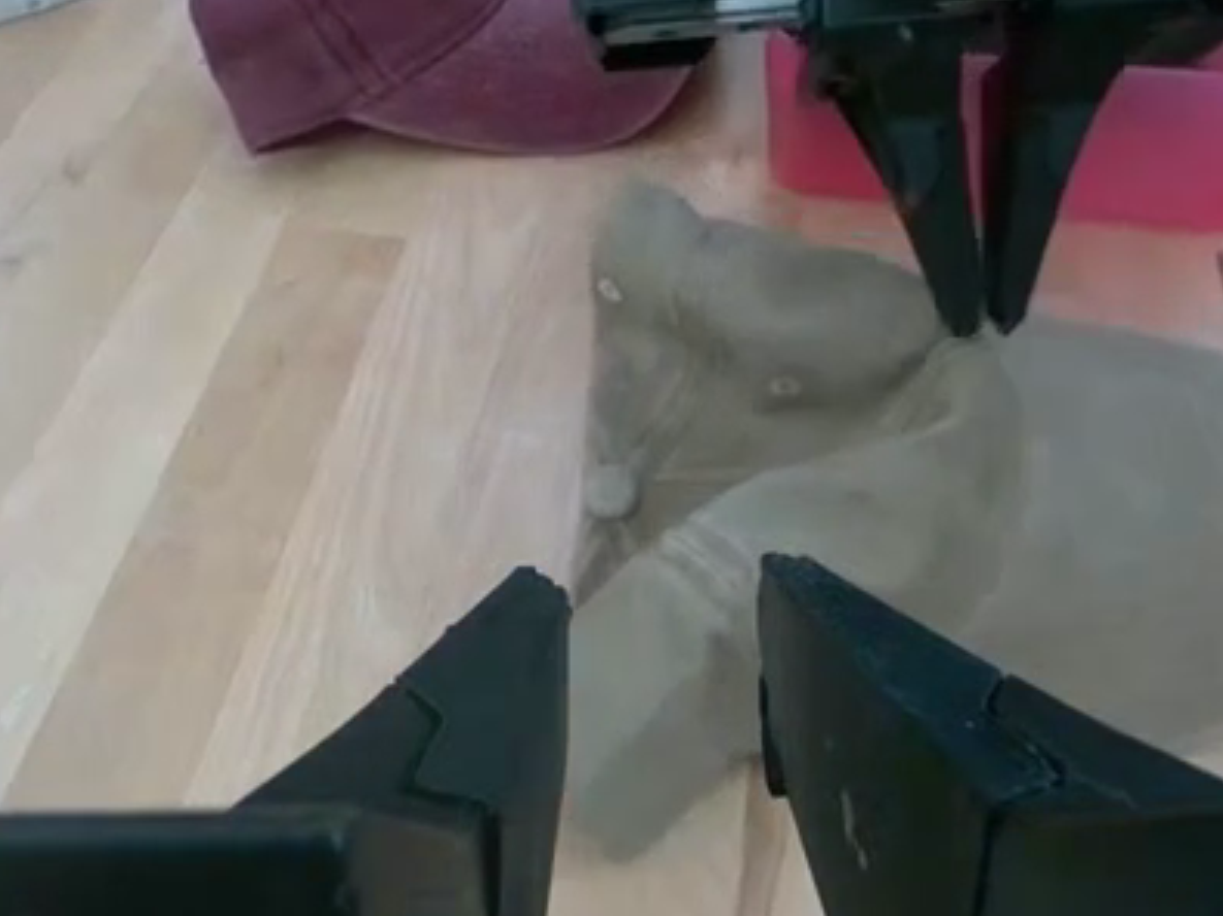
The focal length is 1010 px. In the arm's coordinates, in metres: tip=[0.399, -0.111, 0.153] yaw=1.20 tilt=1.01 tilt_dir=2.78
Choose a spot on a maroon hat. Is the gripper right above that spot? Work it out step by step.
Maroon hat: at (391, 26)
Going straight down, the gripper lands at: (611, 908)
Offset right in the image: about -0.076 m
Offset up in the image: about 0.291 m
Image right, in the arm's axes = (cos(yaw), sin(yaw)) = (cos(1.20), sin(1.20)) = (0.362, 0.932)
Image up, in the arm's axes = (-sin(yaw), cos(yaw)) = (-0.932, 0.362)
Move = offset right * image right + offset up * image up = -0.076 * (0.362, 0.932) + 0.291 * (-0.932, 0.362) = (-0.299, 0.035) m
New position = tip + move = (0.399, -0.111) + (-0.299, 0.035) = (0.100, -0.076) m
Length of the move = sqrt((-0.299)^2 + 0.035^2) = 0.301 m
Lined up (within 0.02 m)? 0.301 >= 0.02, so no
